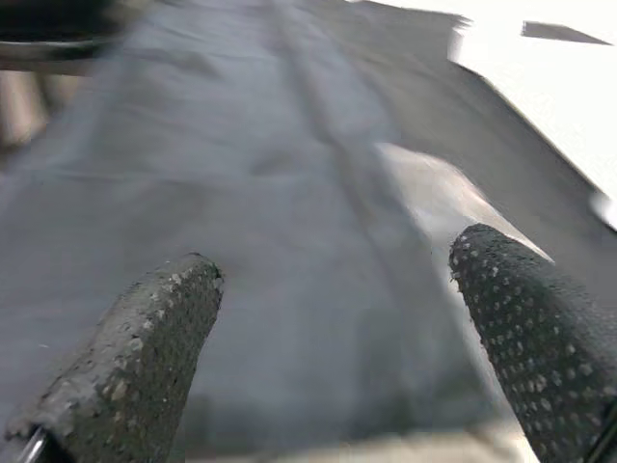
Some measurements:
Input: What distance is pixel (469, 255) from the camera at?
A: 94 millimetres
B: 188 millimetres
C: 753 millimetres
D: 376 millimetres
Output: A: 94 millimetres
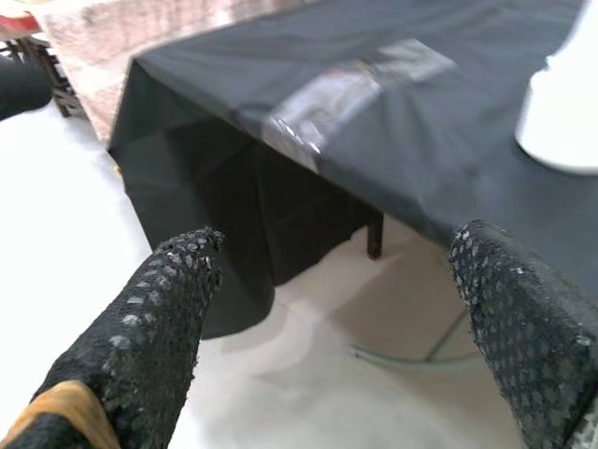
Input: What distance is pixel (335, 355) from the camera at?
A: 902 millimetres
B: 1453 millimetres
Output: A: 902 millimetres
